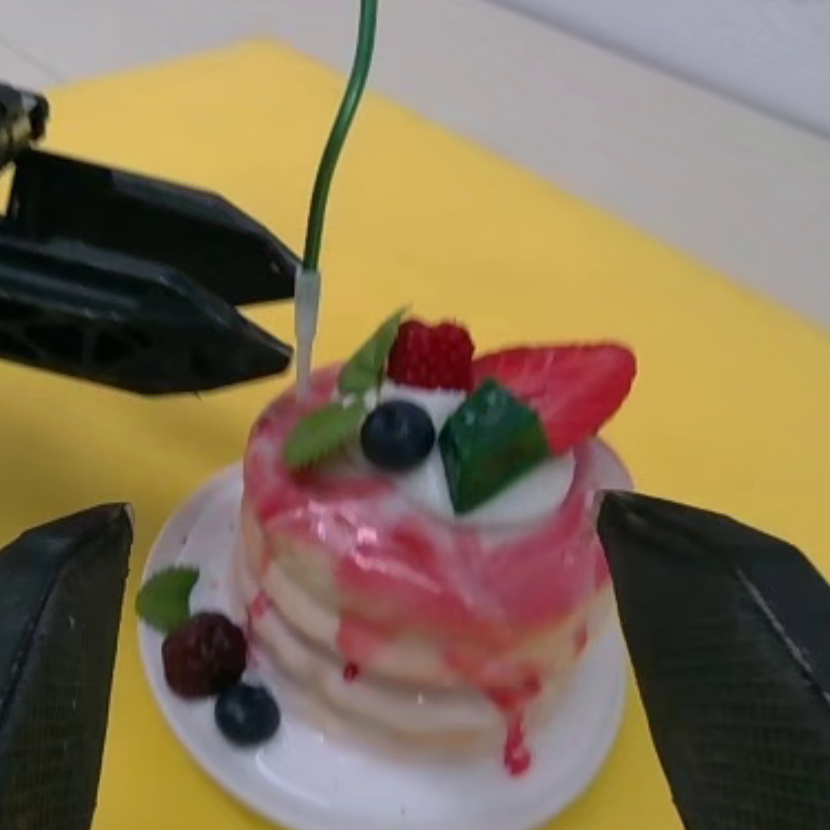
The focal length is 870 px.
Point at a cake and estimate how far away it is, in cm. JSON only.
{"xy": [423, 592], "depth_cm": 16.3}
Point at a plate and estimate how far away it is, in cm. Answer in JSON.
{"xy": [322, 786], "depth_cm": 18.5}
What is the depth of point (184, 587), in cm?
21.5
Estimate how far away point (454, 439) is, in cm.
16.5
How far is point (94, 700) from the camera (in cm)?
8.8
